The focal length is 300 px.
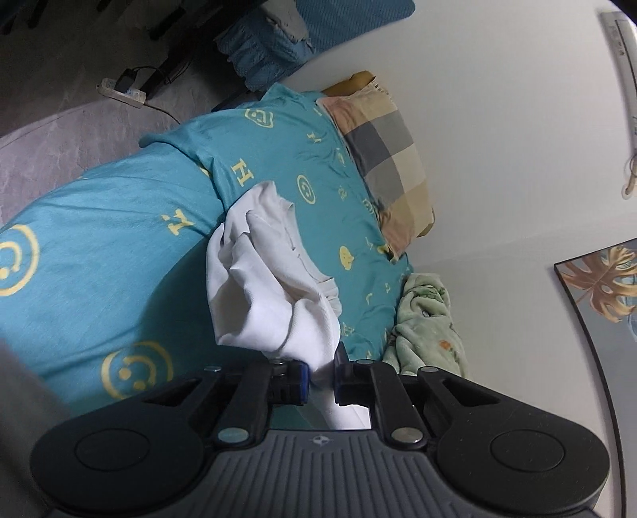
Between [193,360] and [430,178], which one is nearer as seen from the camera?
[193,360]

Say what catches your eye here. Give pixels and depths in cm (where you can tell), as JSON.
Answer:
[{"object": "white garment", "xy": [270, 287]}, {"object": "pale green blanket", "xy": [426, 327], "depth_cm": 88.8}, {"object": "teal bedspread", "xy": [99, 247], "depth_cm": 24.3}, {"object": "checked pillow", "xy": [390, 159], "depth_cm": 112.0}]

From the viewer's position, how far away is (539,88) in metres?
0.93

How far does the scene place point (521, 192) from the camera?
129.1 centimetres

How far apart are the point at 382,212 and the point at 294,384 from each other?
1.11 m

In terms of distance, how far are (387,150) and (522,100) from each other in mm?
798

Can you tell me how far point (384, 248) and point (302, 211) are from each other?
1.924ft

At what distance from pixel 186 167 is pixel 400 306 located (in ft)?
2.91

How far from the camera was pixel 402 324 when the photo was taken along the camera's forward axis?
3.125 ft

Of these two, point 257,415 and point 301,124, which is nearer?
point 257,415

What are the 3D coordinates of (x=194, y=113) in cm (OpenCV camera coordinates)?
(-48.4, -62.3, 93.4)

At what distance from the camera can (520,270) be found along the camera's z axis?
1303mm

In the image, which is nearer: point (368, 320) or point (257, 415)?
point (257, 415)

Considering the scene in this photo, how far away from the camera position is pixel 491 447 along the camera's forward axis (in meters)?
0.05

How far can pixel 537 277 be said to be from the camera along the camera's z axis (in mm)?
1206

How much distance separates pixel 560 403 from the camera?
28.49 inches

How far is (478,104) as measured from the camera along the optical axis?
109.8 centimetres

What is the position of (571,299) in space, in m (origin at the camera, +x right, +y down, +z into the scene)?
(1.114, 0.099, 0.976)
